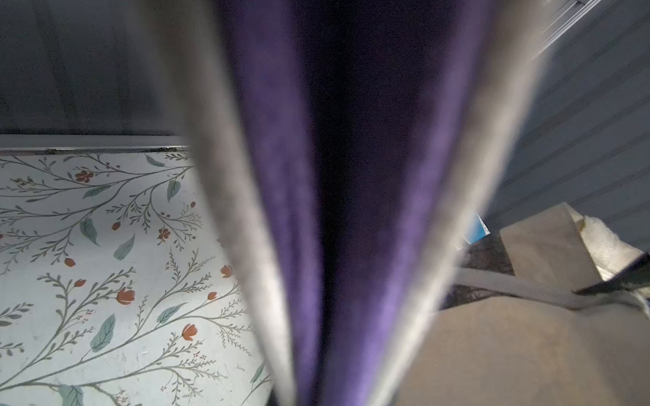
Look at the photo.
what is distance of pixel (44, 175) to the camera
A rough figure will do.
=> 27 cm
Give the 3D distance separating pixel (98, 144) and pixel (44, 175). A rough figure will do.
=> 6 cm
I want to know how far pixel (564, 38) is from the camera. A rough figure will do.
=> 63 cm
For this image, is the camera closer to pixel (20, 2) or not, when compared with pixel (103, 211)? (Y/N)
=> Y
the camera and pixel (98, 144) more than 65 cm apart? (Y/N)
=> N
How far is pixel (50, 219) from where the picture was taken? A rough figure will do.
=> 25 cm
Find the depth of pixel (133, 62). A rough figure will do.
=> 28 cm
